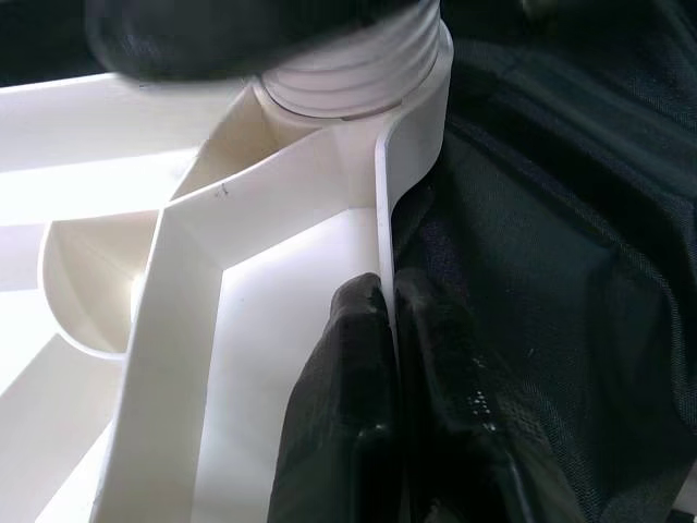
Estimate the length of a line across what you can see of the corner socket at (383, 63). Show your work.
Actual span ≈ 4.3 cm
Edges: (284, 108), (437, 39)
Apparent span = √((437 − 284)² + (108 − 39)²) = 168 px
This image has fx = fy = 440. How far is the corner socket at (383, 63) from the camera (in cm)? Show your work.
Distance from the camera = focal length × actual span ÷ apparent span = 440 × 4.3 ÷ 168 = 11.3 cm
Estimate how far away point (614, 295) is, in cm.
11.6
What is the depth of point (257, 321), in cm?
13.5
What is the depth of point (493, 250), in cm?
12.6
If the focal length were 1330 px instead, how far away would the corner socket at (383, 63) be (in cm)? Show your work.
Distance from the camera = focal length × actual span ÷ apparent span = 1330 × 4.3 ÷ 168 = 34.0 cm
